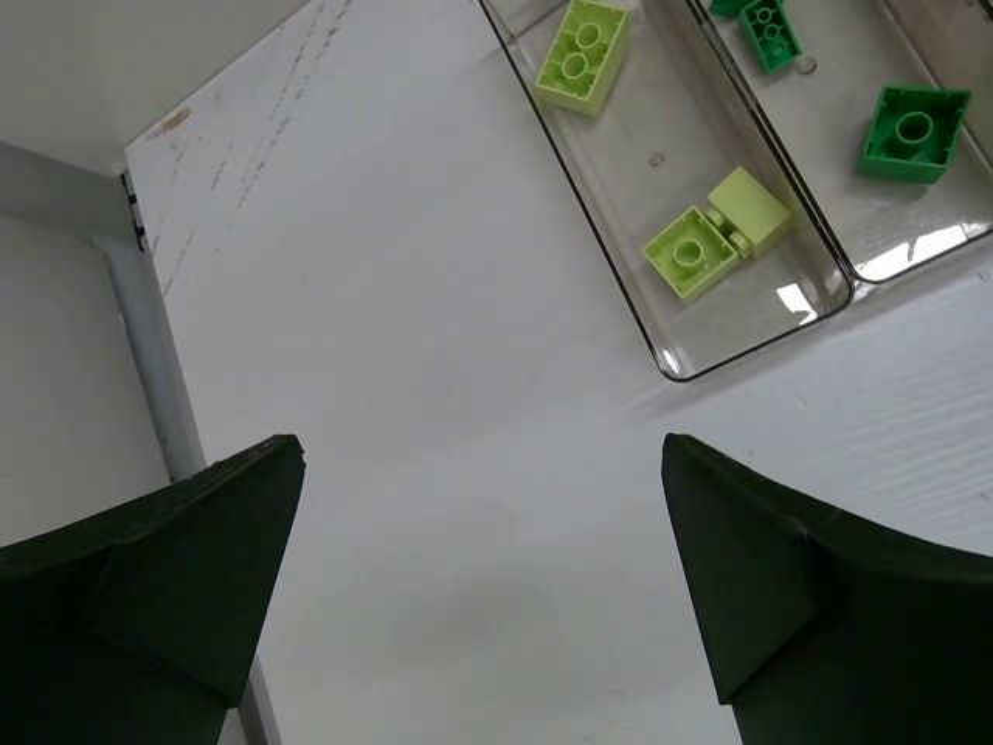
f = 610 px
Should a stitched panorama frame go on the right or left edge to reveal more space on the side of the gripper opposite the yellow-green lego seen at (747, 213)?

left

Relative to the yellow-green lego seen at (747, 213), is a rightward gripper move in the camera view a move toward or away from it?

toward

